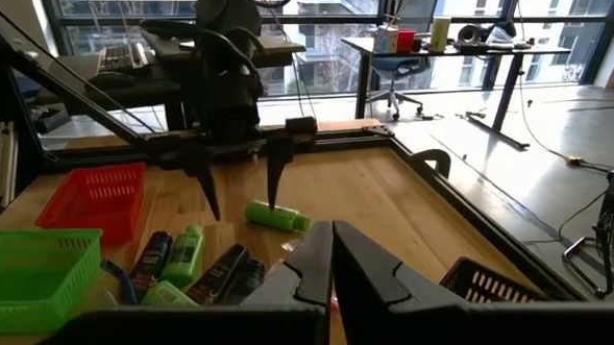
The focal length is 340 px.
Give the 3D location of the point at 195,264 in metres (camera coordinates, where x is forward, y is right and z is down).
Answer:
(0.419, -0.139, 0.114)

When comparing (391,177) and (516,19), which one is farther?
(516,19)

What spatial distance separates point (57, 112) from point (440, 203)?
319.4cm

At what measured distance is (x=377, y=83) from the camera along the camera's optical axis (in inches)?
144.44

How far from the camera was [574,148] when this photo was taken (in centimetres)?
282.0

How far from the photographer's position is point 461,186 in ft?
7.600

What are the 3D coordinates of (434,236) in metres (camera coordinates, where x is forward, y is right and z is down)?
(0.503, 0.189, 0.095)

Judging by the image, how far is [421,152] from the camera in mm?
681

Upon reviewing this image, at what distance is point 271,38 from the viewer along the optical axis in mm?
1281

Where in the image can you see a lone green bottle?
(275, 216)

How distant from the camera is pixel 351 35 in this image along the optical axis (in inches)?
139.20

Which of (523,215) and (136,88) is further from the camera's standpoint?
(523,215)

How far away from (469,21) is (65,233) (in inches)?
165.42

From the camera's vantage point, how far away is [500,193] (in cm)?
223.5

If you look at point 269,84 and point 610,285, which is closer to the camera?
point 610,285

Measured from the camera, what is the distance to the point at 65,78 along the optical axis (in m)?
0.630

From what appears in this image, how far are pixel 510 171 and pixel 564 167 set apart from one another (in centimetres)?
46.6

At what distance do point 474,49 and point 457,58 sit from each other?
143.2 cm
